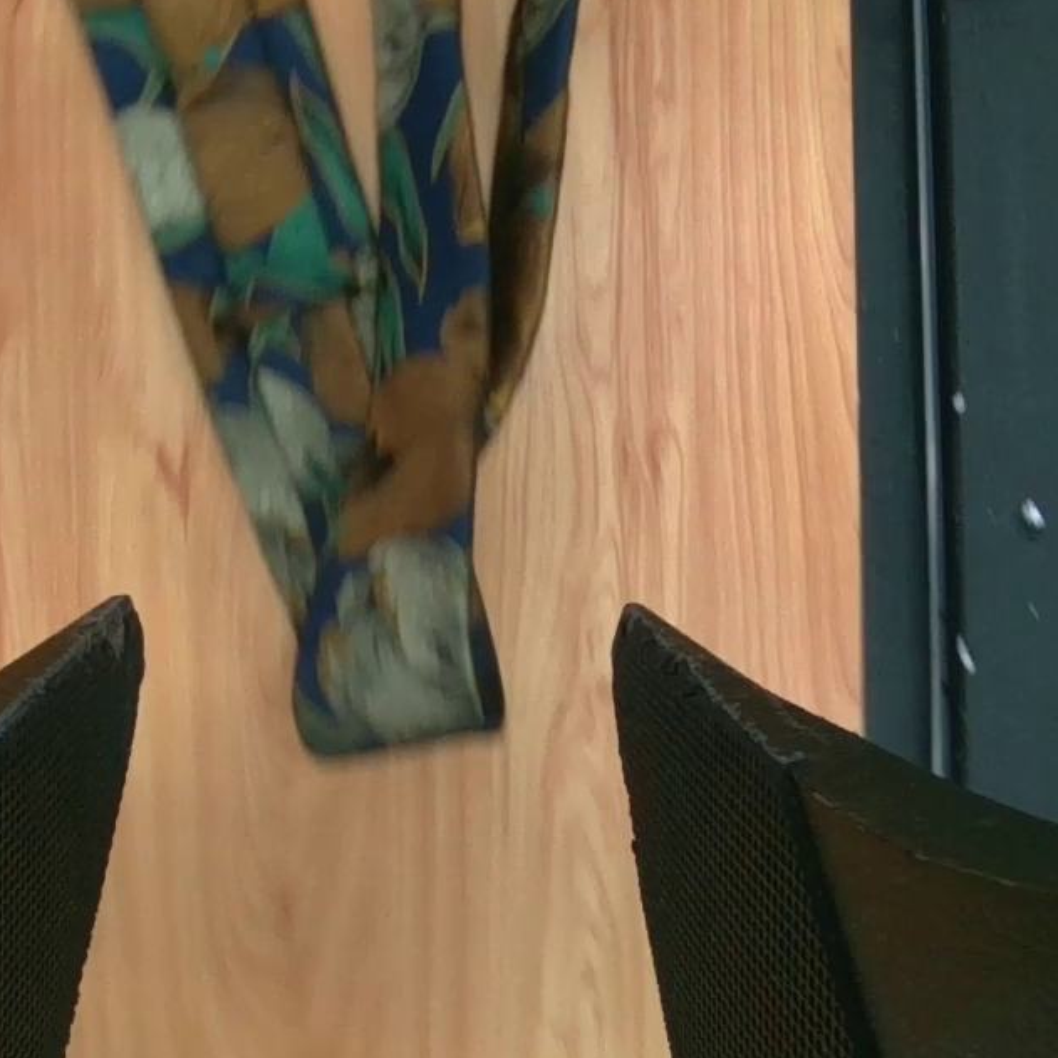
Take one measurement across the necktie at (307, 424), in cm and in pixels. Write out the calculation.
Physical size ≈ 21.4 cm
Edges: (307, 12), (307, 745)
Apparent size = 745 - 12 = 733 px
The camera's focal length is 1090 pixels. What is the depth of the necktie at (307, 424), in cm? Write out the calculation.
Distance from the camera = focal length × physical size / apparent size = 1090 × 21.4 / 733 = 31.8 cm
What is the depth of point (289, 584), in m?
0.331
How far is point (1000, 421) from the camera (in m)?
0.312
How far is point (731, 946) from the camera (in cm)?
9.8
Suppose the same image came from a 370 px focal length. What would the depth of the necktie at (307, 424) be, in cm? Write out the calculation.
Distance from the camera = focal length × physical size / apparent size = 370 × 21.4 / 733 = 10.8 cm
